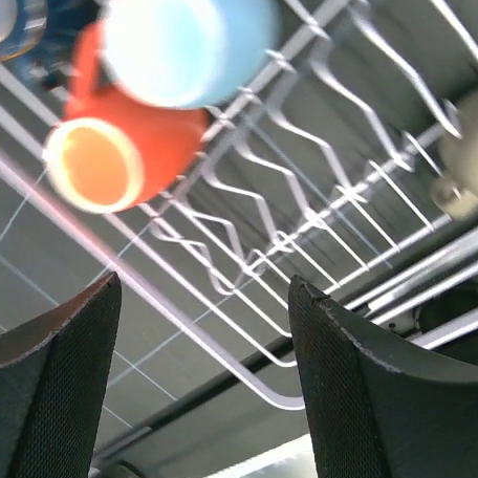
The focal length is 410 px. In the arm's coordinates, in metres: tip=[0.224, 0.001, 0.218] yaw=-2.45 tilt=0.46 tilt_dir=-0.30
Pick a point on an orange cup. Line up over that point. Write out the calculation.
Orange cup: pixel (117, 150)
Where the gripper would land: (277, 134)
Offset right in the image ≈ -0.073 m
Offset up in the image ≈ 0.019 m (measured in the arm's xy plane; from this camera angle, the point appears below the landing spot)
Image right, in the arm's axes = (cos(yaw), sin(yaw)) = (cos(-2.45), sin(-2.45)) = (-0.770, -0.638)
Image up, in the arm's axes = (-sin(yaw), cos(yaw)) = (0.638, -0.770)
Move = offset right × image right + offset up × image up = -0.073 × (-0.770, -0.638) + 0.019 × (0.638, -0.770) = (0.068, 0.032) m
Goal = tip + move = (0.224, 0.001) + (0.068, 0.032) = (0.292, 0.033) m
Distance to move = √(0.068² + 0.032²) = 0.075 m
Lined up before the move (within 0.02 m)? 0.075 ≥ 0.02, so no
